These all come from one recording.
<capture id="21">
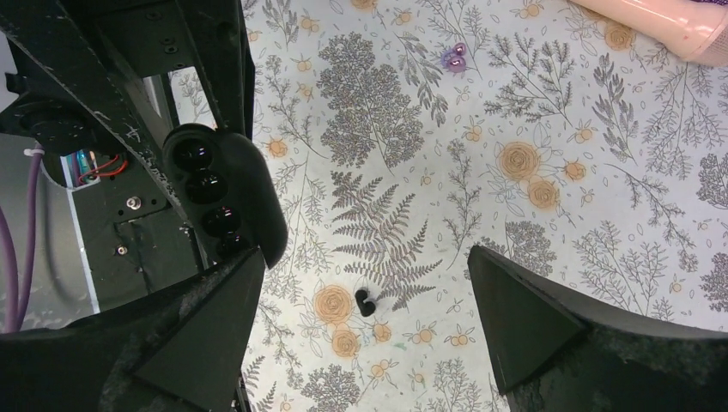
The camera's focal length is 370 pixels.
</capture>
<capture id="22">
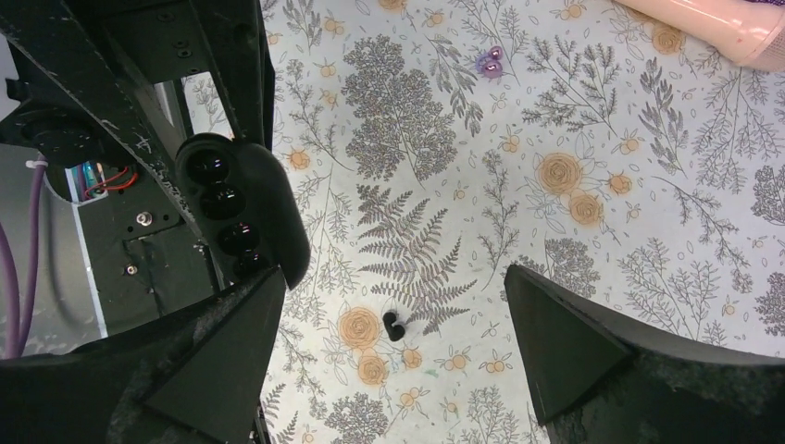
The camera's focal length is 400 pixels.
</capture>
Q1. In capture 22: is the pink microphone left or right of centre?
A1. Right

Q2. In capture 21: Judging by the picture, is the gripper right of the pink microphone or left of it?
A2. Left

